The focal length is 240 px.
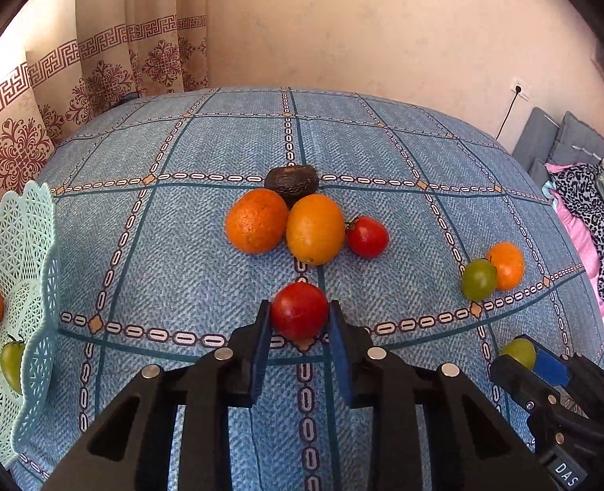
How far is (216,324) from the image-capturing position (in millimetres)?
118

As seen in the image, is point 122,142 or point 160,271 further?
point 122,142

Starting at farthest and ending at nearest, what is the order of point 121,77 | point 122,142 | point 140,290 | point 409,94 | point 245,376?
point 409,94 > point 121,77 > point 122,142 > point 140,290 > point 245,376

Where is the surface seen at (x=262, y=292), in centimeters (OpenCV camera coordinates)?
(-2.2, 2.6, 13.3)

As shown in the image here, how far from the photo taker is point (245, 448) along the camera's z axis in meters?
0.08

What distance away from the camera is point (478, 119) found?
88.0 cm

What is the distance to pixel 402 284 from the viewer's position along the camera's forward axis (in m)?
0.14

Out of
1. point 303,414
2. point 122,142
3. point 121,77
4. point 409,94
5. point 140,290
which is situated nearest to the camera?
point 303,414

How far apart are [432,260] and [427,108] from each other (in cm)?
39.2

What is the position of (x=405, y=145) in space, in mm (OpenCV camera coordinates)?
(122, -117, 252)

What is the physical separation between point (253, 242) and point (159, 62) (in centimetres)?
66.1

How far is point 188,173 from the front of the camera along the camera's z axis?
0.18m

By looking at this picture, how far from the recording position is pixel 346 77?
2.666 feet

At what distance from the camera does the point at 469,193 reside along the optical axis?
21.5 cm

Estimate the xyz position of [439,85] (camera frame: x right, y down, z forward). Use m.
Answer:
(0.619, -0.718, 0.787)

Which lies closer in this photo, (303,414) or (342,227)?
(303,414)

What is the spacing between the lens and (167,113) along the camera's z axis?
25.4 centimetres

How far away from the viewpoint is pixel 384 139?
25.3cm

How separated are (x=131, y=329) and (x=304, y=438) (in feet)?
0.35

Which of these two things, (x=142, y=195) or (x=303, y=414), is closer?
(x=303, y=414)

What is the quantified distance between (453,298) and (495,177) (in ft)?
0.72

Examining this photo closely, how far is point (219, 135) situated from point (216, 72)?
33.29 inches

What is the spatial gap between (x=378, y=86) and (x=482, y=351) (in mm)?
1052
